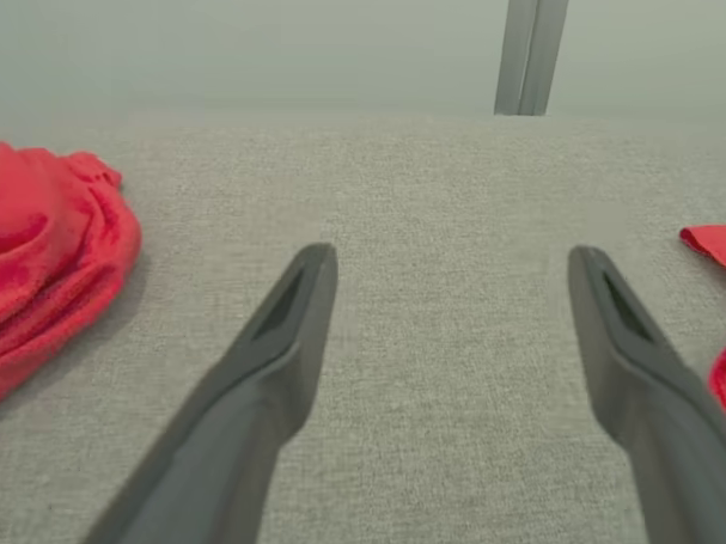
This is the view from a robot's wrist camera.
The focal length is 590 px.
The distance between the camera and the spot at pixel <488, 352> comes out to twenty-five centimetres.
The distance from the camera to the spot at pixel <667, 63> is seventy-two centimetres.
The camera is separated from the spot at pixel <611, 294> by nine centimetres.
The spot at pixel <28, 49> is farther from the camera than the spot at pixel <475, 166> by thirty-five centimetres.
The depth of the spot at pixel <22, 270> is twenty-three centimetres.
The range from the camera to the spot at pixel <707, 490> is six centimetres.
